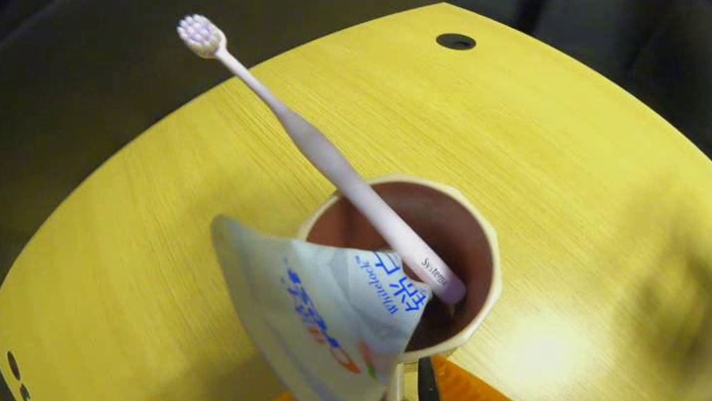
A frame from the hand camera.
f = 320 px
How far from the point at (548, 239) is the wooden desktop at (159, 251) in centimeters? 33.8
Does the point at (474, 28) or the wooden desktop at (159, 251) sit farther from the camera? point at (474, 28)
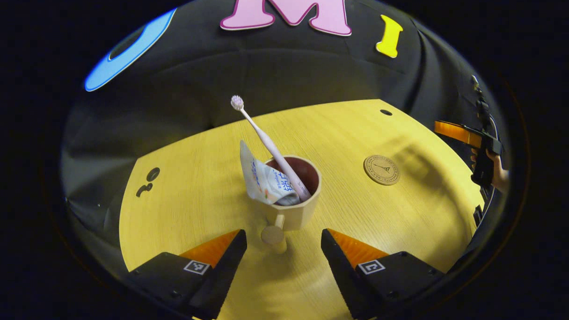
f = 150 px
How far from the white toothbrush at (265, 140) is the beige cup at (296, 213) in centimeters? 9.1
Does the white toothbrush at (265, 140) or the beige cup at (296, 213) sit farther from the camera? white toothbrush
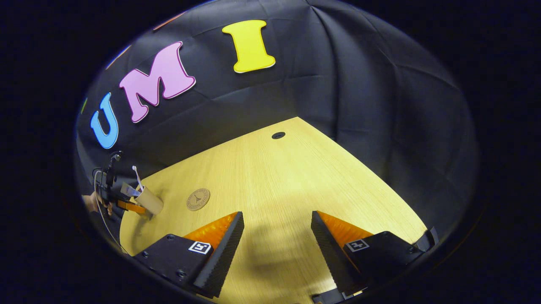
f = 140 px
How far from the point at (311, 208) is the point at (247, 145) in centimeters? 38.4
Does the point at (358, 201) or the point at (168, 162) sit farther from the camera? point at (168, 162)
